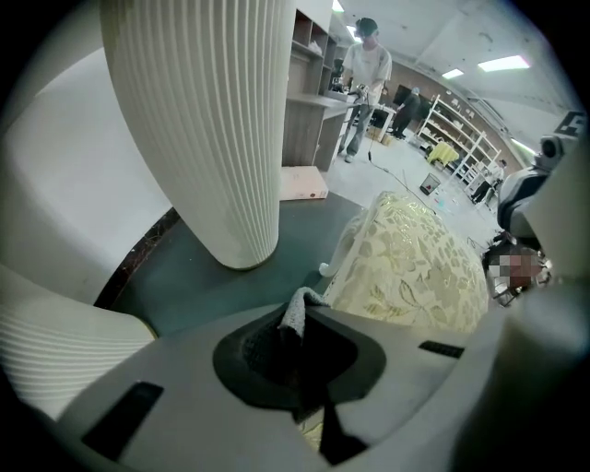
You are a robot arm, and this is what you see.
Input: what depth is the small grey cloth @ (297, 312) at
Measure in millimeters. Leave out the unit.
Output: 89
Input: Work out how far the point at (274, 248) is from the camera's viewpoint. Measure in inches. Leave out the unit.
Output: 22
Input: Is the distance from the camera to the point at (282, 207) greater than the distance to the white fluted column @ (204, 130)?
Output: Yep.
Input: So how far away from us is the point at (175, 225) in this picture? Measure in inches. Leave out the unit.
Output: 23
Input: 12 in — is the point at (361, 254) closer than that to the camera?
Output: Yep.
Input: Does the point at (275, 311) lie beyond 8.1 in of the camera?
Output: Nope.
